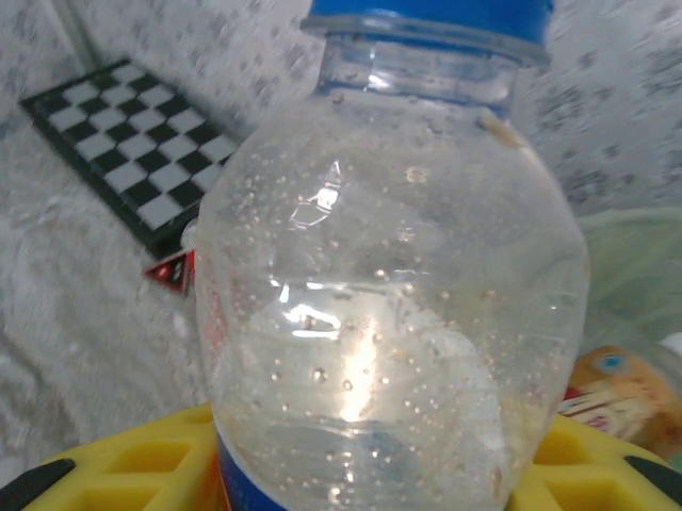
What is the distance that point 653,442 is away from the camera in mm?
191

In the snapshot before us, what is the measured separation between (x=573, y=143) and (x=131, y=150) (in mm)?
539

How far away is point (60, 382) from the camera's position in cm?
43.4

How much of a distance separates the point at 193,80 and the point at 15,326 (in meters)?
0.41

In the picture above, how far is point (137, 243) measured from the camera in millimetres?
534

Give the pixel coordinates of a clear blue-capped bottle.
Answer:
[395,298]

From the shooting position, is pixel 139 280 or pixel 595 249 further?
pixel 139 280

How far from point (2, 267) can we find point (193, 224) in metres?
0.24

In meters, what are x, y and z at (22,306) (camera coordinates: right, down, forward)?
(-0.371, 0.058, 0.477)

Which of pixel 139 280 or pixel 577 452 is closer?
pixel 577 452

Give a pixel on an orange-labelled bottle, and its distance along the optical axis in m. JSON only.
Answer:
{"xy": [618, 390], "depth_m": 0.198}

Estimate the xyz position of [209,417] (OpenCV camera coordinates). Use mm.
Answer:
(-25, 31, 78)

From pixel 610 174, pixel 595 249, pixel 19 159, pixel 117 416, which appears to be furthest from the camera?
pixel 19 159

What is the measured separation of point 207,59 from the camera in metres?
0.58

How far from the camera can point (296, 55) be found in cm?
48.9

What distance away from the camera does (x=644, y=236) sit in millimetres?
239

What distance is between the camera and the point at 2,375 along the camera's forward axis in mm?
434

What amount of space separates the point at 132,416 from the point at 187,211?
241 millimetres

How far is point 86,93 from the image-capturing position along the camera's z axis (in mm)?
629
